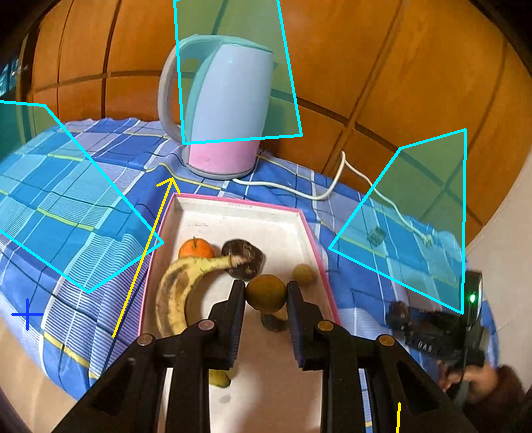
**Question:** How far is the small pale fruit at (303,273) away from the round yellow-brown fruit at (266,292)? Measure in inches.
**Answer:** 5 inches

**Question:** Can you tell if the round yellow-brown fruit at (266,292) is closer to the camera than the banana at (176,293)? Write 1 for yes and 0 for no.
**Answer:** 1

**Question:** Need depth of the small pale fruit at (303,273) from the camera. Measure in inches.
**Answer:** 9 inches

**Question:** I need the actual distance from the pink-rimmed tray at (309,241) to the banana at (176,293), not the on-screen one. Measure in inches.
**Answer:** 7 inches

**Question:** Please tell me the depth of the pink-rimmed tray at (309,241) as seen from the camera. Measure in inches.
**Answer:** 11 inches

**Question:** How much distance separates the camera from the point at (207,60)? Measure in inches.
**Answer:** 8 inches

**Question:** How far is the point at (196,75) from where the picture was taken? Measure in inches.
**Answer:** 9 inches

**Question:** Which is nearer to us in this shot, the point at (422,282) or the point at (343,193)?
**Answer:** the point at (422,282)

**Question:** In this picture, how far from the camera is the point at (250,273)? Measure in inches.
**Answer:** 8 inches

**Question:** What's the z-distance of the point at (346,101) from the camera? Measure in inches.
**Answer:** 15 inches

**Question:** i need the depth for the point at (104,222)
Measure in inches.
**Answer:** 9 inches

